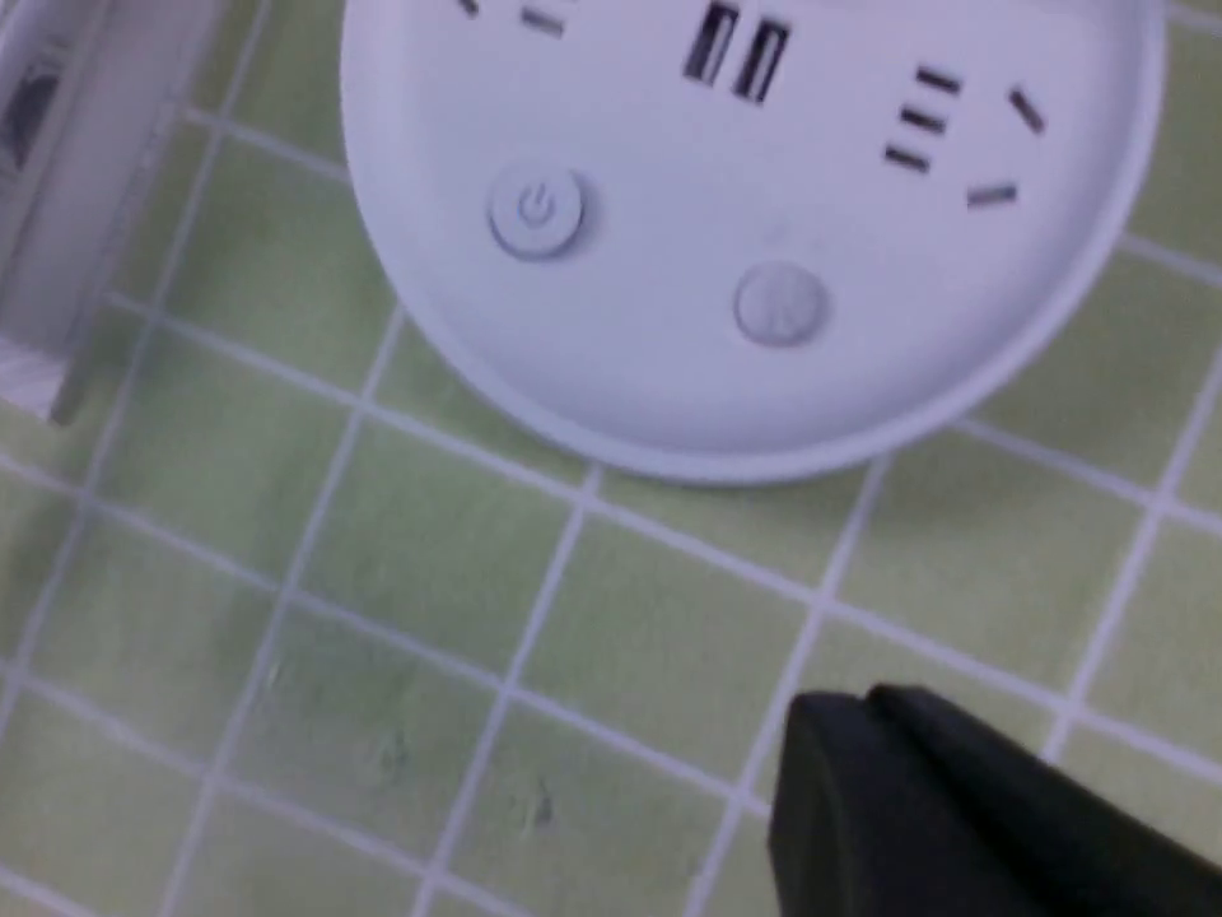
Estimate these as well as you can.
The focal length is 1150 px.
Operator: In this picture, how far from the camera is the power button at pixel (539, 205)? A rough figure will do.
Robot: 19 centimetres.
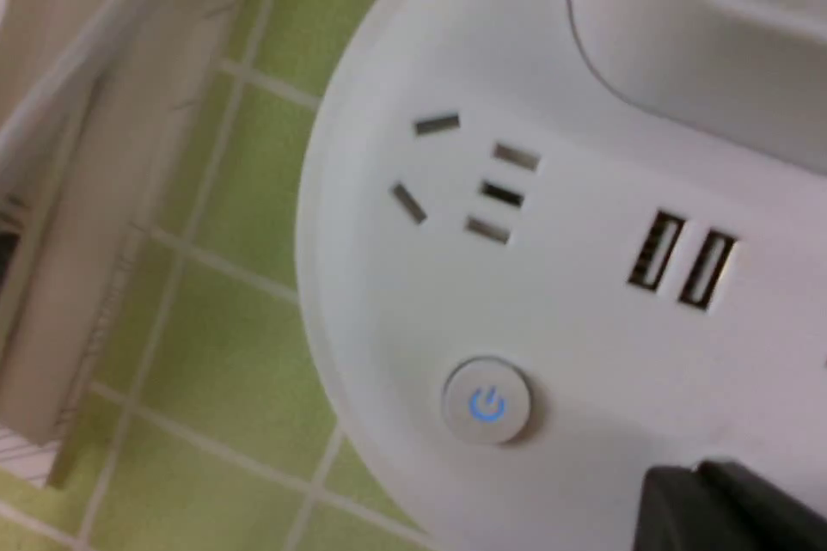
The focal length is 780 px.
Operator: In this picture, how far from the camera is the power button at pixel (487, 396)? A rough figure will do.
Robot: 13 centimetres.
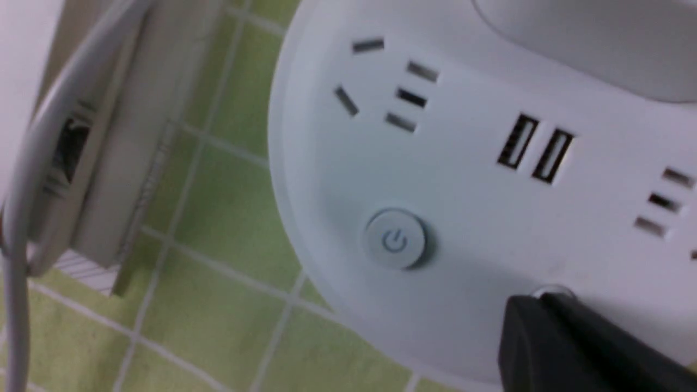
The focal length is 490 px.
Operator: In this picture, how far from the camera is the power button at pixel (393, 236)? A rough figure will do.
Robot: 12 centimetres.
